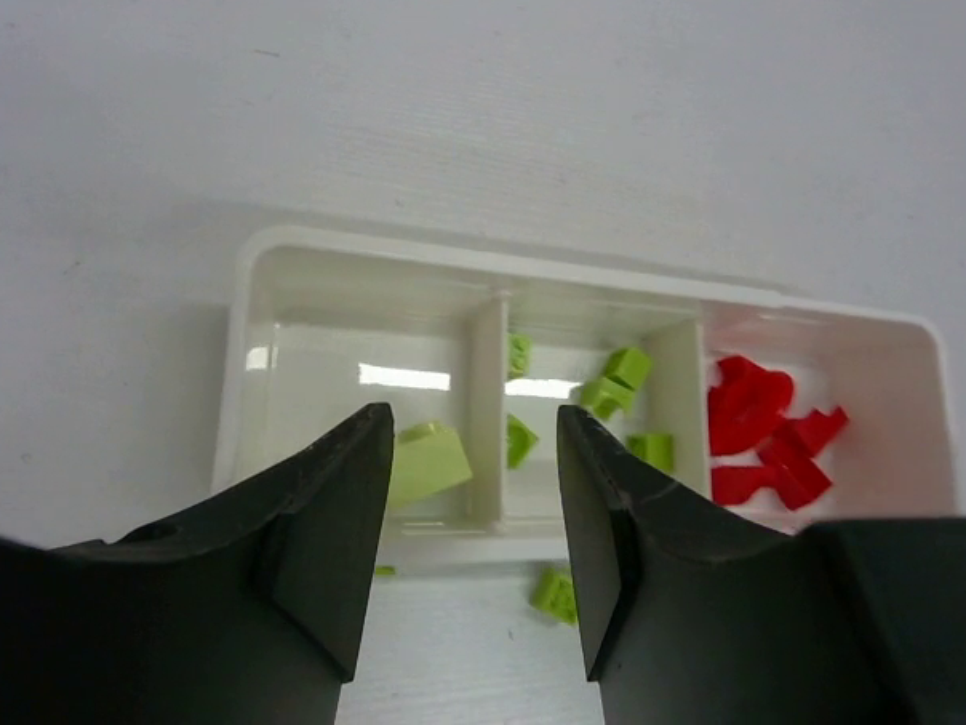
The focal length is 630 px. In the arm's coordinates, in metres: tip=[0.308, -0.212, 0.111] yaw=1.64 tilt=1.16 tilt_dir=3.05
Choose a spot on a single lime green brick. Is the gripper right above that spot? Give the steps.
Single lime green brick: at (429, 461)
Spot straight below the gripper: (421, 445)
Offset right in the image ≈ 0.003 m
Offset up in the image ≈ -0.005 m
Image right, in the arm's axes = (cos(yaw), sin(yaw)) = (cos(1.64), sin(1.64)) = (-0.069, 0.998)
Image up, in the arm's axes = (-sin(yaw), cos(yaw)) = (-0.998, -0.069)
Move = offset right * image right + offset up * image up = 0.003 * (-0.069, 0.998) + (-0.005) * (-0.998, -0.069) = (0.005, 0.003) m
Target = tip + move = (0.308, -0.212) + (0.005, 0.003) = (0.313, -0.209) m
Length of the move = sqrt(0.005^2 + 0.003^2) = 0.006 m
Lined up (within 0.02 m)? 0.006 < 0.02, so yes
